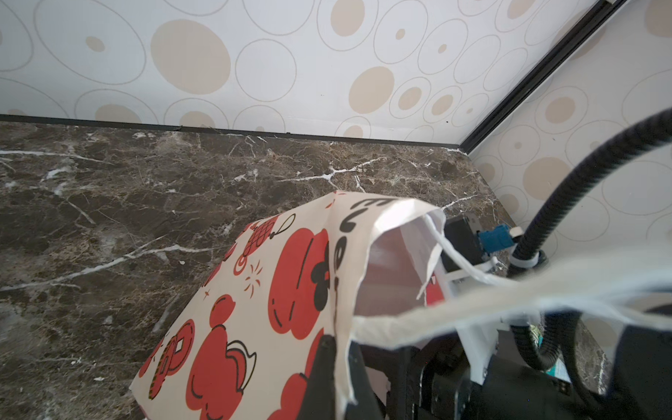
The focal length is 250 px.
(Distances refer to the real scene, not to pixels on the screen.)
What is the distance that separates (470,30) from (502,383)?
0.57 metres

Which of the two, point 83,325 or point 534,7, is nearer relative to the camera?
point 83,325

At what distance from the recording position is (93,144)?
34.9 centimetres

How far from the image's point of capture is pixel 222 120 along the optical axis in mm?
466

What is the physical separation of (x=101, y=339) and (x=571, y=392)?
38.3cm

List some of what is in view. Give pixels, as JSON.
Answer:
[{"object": "white cord handle", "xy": [464, 315]}]

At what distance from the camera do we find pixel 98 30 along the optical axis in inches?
12.29

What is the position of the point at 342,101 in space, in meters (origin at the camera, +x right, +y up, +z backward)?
(0.014, 0.217, -0.527)

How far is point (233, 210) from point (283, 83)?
238mm

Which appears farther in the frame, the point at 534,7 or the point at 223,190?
the point at 534,7

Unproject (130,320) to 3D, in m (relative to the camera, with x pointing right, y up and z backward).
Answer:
(-0.221, -0.111, -0.267)

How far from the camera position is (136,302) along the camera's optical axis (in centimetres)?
27.8

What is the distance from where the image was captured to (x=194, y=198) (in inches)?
14.29

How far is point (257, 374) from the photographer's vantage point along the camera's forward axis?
4.49 inches

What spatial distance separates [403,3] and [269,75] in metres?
0.25

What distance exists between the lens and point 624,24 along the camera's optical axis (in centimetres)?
50.8

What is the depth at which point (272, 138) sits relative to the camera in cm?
48.6

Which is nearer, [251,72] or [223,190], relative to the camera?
[223,190]
